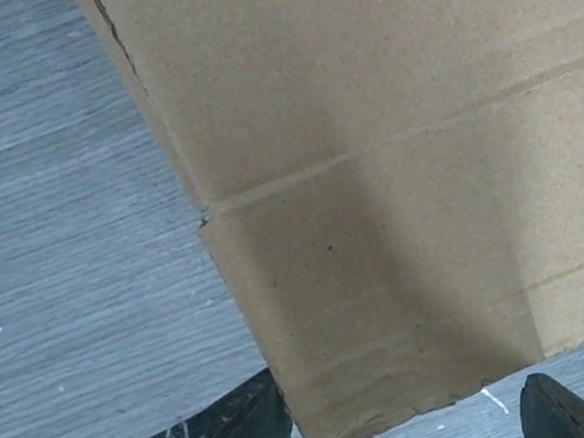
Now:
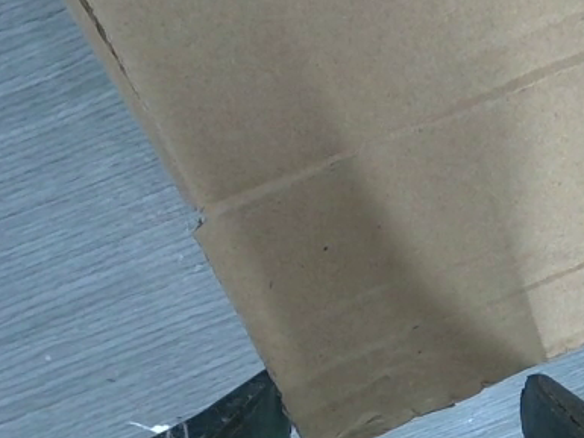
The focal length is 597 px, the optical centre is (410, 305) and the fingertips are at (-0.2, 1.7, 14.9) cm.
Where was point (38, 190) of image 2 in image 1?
[59, 228]
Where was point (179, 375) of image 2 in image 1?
[188, 406]
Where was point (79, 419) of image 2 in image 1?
out of view
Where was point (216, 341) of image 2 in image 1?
[224, 374]
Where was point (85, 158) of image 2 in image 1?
[105, 198]
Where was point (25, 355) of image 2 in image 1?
[39, 385]
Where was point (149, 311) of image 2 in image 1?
[161, 344]
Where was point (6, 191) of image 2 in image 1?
[29, 229]
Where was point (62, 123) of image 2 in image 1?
[84, 165]
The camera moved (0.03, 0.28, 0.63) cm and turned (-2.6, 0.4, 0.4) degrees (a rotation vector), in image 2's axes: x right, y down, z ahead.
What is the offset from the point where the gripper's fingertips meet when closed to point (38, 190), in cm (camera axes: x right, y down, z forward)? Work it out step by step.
Same point in image 1: (59, 228)
Lens distortion: small, but there's too little parallax to triangulate reliably
Depth ~ 18.7 cm
Right of the camera ~ -11.8 cm
Down from the camera ~ -3.7 cm
From the fingertips = (right, down, depth) - fingertips = (-11.8, -3.7, 18.7) - (-0.2, 1.7, 14.9) = (-11.6, -5.4, 3.8) cm
Would closing now pinch that exact spot? no
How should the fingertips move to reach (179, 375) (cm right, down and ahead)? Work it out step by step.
Same point in image 1: (188, 406)
Lens distortion: small
With the camera's turn undone = (188, 406) rotated by (2.6, -0.4, -0.4) degrees = (185, 380)
Parallax in x = 185 - 179 = 6 px, too small to triangulate
Depth ~ 23.0 cm
Right of the camera = (x - centre x) * depth / focal length = (179 - 410) * 23.0 / 597 = -8.9 cm
Down from the camera = (y - centre y) * depth / focal length = (375 - 305) * 23.0 / 597 = 2.7 cm
From the fingertips = (right, down, depth) - fingertips = (-8.9, 2.7, 23.0) - (-0.2, 1.7, 14.9) = (-8.7, 1.0, 8.1) cm
Would closing now pinch that exact spot? no
